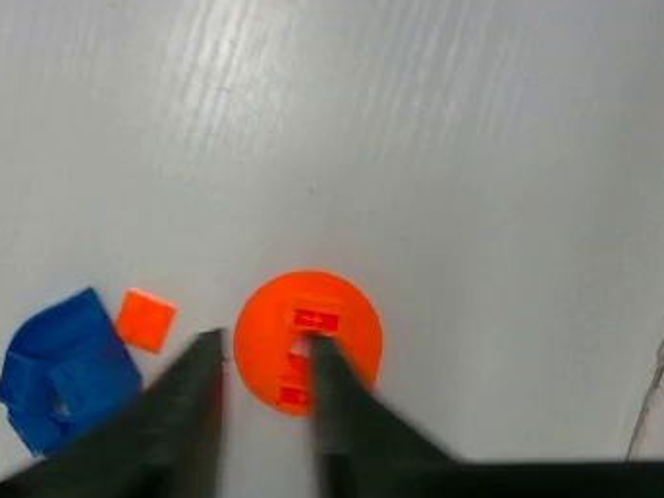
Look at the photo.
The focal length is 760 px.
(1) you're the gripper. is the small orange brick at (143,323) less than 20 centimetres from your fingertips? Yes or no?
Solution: yes
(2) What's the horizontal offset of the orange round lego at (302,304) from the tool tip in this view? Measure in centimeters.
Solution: 0.8 centimetres to the right
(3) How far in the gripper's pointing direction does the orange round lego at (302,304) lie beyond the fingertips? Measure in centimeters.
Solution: roughly 5.7 centimetres
